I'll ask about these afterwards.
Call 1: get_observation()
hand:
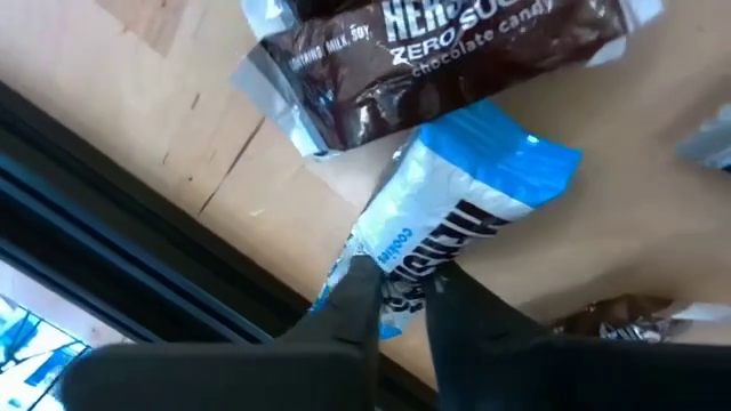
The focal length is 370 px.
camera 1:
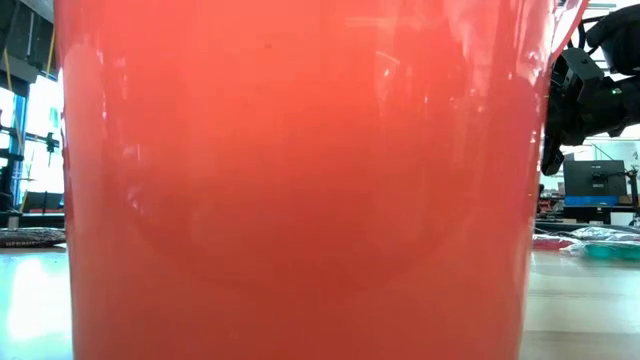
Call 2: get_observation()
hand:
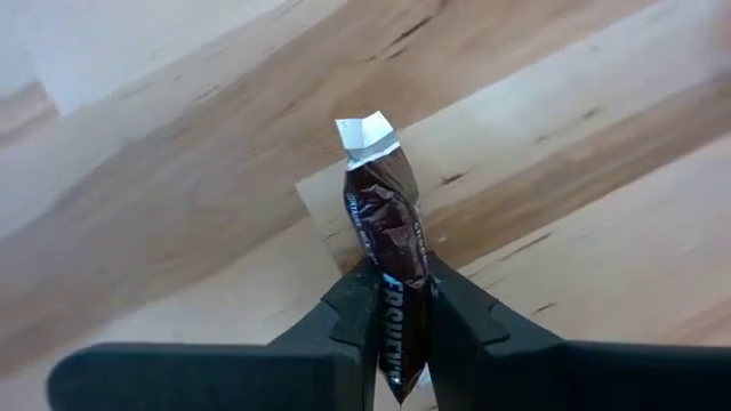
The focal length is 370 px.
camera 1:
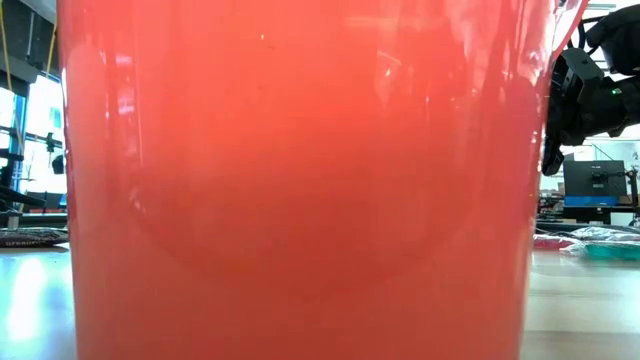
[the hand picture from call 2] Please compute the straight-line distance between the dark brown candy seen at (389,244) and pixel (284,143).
I'd say 3.8 cm.

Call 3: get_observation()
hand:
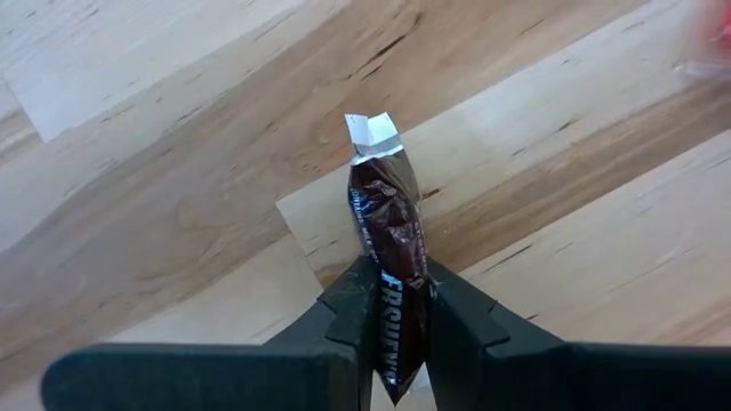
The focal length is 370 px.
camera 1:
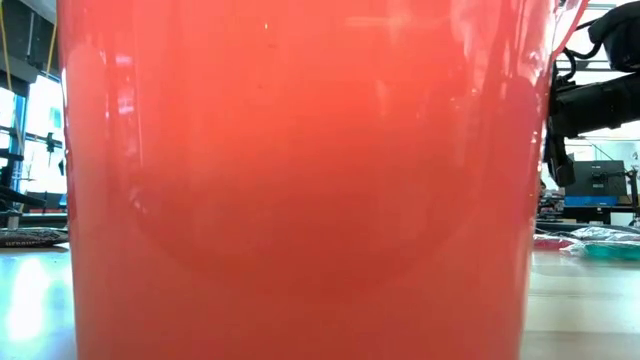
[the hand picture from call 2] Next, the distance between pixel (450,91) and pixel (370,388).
It comes to 7.1 cm.

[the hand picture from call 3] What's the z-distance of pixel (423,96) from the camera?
Estimated at 10.2 cm.

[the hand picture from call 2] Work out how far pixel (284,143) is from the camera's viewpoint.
Maybe 9.5 cm.

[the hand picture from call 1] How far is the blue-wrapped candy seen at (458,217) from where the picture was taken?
Somewhere near 7.6 cm.

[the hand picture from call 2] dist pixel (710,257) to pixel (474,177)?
They're about 7.0 cm apart.

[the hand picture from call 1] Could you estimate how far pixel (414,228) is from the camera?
8.2 cm from the camera.

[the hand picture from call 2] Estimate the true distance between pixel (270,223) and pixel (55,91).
Just about 6.3 cm.

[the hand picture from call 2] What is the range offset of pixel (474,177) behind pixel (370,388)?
2.3 cm, approximately.

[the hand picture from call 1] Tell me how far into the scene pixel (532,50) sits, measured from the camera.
Roughly 6.4 cm from the viewpoint.

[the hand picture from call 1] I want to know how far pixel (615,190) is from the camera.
Close to 8.5 cm.

